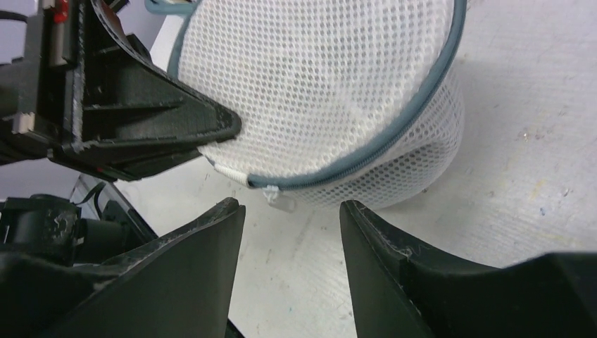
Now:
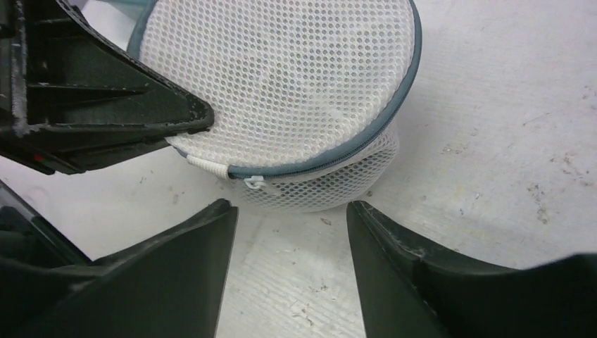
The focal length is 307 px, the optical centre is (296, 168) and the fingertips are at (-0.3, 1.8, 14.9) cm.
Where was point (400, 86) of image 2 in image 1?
[430, 72]
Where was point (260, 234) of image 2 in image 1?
[308, 231]
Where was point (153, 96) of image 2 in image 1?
[186, 108]
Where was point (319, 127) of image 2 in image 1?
[336, 130]
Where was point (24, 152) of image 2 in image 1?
[85, 165]
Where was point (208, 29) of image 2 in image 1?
[237, 35]
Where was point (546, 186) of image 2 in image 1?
out of view
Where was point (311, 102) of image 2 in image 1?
[333, 100]
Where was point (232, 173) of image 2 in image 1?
[252, 182]
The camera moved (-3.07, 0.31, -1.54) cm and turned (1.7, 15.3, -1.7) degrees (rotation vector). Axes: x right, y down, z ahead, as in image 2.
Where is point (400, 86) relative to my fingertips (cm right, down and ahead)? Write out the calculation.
Match in image 1: (430, 72)
Lens distortion: small
With the camera's turn undone = (430, 72) rotated by (-1.7, -15.3, 1.7) degrees = (342, 91)
Parallax in x = 342 − 400 = -58 px
Pixels from centre = 342 − 296 = 46 px
Depth = (focal length × move right − pixels from centre × move ahead) / parallax = (307 × (-3.07) − 46 × (-1.54)) / (-58) = (-942.49 − (-70.84)) / (-58) = -871.65 / (-58) = 15.0 cm
Right of the camera = (x − centre x) × depth / focal length = (400 − 296) × 15.0 / 307 = 5.1 cm
Down from the camera = (y − centre y) × depth / focal length = (86 − 168) × 15.0 / 307 = -4.0 cm
From the fingertips = (right, down, depth) − fingertips = (5.1, -4.0, 15.0) − (-0.3, 1.8, 14.9) = (5.4, -5.8, 0.1) cm
If I closed now, would that point be between the fingertips? no
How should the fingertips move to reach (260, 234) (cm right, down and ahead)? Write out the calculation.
Match in image 1: (308, 231)
Lens distortion: small
With the camera's turn undone = (308, 231) rotated by (-1.7, -15.3, 1.7) degrees = (222, 242)
Parallax in x = 222 − 260 = -38 px
Pixels from centre = 222 − 296 = -74 px
Depth = (focal length × move right − pixels from centre × move ahead) / parallax = (307 × (-3.07) − (-74) × (-1.54)) / (-38) = (-942.49 − 113.96) / (-38) = -1056.45 / (-38) = 27.8 cm
Right of the camera = (x − centre x) × depth / focal length = (260 − 296) × 27.8 / 307 = -3.3 cm
Down from the camera = (y − centre y) × depth / focal length = (234 − 168) × 27.8 / 307 = 6.0 cm
From the fingertips = (right, down, depth) − fingertips = (-3.3, 6.0, 27.8) − (-0.3, 1.8, 14.9) = (-3.0, 4.2, 12.9) cm
If I closed now, would that point be between the fingertips? no
